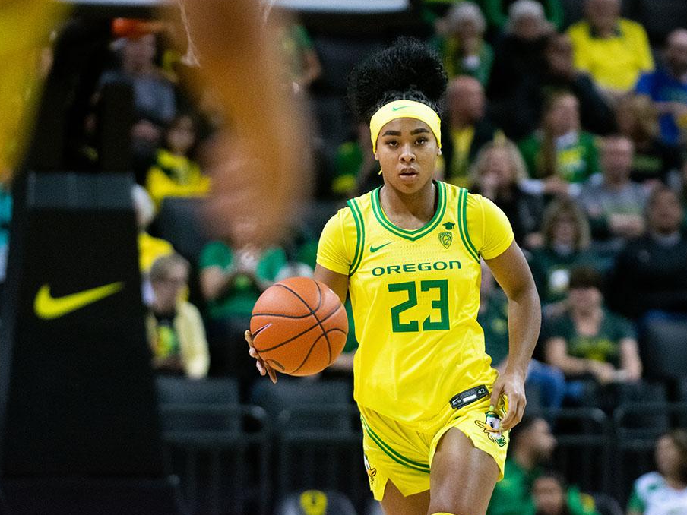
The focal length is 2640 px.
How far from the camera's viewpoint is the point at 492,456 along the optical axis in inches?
390

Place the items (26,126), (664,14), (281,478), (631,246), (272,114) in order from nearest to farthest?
(272,114) < (26,126) < (281,478) < (631,246) < (664,14)

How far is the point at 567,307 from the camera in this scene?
19.8 metres

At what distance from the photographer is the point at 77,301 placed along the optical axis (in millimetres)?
14402

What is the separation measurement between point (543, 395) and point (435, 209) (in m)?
9.24

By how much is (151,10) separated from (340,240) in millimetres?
1983

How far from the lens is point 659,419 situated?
19.7 m

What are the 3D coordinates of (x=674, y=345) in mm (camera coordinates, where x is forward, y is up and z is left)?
(20541, -689, -2574)

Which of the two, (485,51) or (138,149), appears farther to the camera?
(485,51)

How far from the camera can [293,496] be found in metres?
17.6

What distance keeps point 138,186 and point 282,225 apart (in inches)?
654

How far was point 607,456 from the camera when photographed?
19.1 metres

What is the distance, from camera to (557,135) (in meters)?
23.4

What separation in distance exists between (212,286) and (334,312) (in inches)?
373

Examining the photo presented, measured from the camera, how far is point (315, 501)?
17.5 m

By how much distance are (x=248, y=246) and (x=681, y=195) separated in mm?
19268

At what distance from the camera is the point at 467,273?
33.3ft

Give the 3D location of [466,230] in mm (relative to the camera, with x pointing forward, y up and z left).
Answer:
(10217, 104, -475)

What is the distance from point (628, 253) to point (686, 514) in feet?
12.2

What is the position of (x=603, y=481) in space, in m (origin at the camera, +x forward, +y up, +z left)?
(19.32, -1.64, -1.90)

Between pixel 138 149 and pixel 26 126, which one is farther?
pixel 138 149

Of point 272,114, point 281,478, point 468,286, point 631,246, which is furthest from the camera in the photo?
point 631,246

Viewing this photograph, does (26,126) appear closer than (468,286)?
Yes
